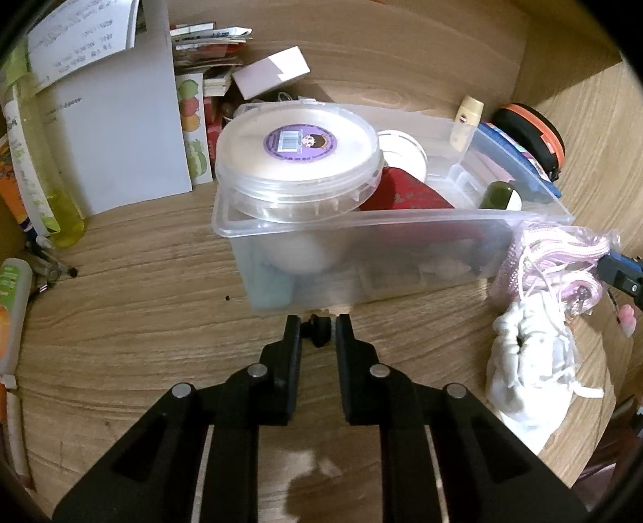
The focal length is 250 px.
Judging from the image, how far is the spot at pixel column 261, row 284 from the spot at pixel column 438, row 66 (inches)? Roughly is fine. Leave out the unit.

16

Distance from camera: which is greater, the spot at pixel column 337, row 254 or the spot at pixel column 447, row 272?

spot at pixel column 447, row 272

How far off is the spot at pixel column 261, row 284 from whoever took this picture (inches)? Roughly is fine. Leave out the unit.

5

From this vantage point, how far off is the spot at pixel column 333, row 269 (inches)? Roughly is fine. Leave out the unit.

5

quick check: the spot at pixel column 438, row 66 or the spot at pixel column 202, row 210 closer to cam?

spot at pixel column 202, row 210

distance from camera to the spot at pixel column 477, row 129 (inches)? Roughly is fine. Leave out the unit.

9

